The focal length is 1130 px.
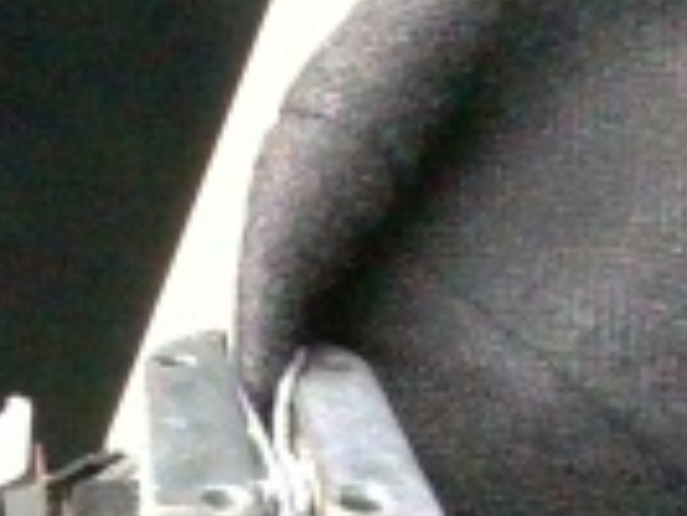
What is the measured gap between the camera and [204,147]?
5.310 feet

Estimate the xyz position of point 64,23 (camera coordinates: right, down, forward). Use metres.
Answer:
(-0.366, -0.308, 1.459)

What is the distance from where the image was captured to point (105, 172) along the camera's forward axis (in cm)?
151.9

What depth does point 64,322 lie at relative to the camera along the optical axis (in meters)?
1.496

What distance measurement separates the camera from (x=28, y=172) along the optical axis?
1.444 m

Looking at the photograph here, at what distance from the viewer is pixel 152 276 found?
158.2 cm

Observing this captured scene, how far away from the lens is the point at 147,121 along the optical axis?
61.09 inches

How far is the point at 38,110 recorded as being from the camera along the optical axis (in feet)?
4.749

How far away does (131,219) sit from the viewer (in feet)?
5.080

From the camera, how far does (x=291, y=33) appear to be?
0.799 metres
